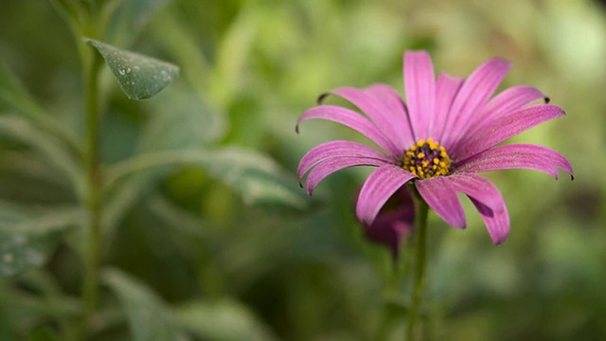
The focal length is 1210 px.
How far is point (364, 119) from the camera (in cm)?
28.7
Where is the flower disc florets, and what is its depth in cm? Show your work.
Pixel: (426, 159)
Edges: (402, 157), (450, 161)
Size in pixels = √((450 − 402)² + (161 − 157)²) = 48 px
Real size ≈ 1.2 cm
Distance from the camera = focal length × real size ÷ size in pixels = 1210 × 1.2 ÷ 48 = 30.2 cm
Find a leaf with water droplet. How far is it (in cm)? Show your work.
Pixel: (136, 70)
Edges: (84, 40), (166, 85)
Size in pixels = √((166 − 84)² + (85 − 40)²) = 94 px
Real size ≈ 2.1 cm
Distance from the camera = focal length × real size ÷ size in pixels = 1210 × 2.1 ÷ 94 = 27.0 cm
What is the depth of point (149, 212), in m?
0.380
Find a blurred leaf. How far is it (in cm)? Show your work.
Pixel: (228, 170)
Edges: (111, 167), (308, 197)
Size in pixels = √((308 − 111)² + (197 − 167)²) = 199 px
Real size ≈ 5.3 cm
Distance from the camera = focal length × real size ÷ size in pixels = 1210 × 5.3 ÷ 199 = 32.2 cm
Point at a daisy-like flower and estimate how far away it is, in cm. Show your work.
Pixel: (436, 140)
Edges: (304, 155), (563, 114)
Size in pixels = √((563 − 304)² + (155 − 114)²) = 262 px
Real size ≈ 6.2 cm
Distance from the camera = focal length × real size ÷ size in pixels = 1210 × 6.2 ÷ 262 = 28.6 cm
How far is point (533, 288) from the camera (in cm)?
40.8
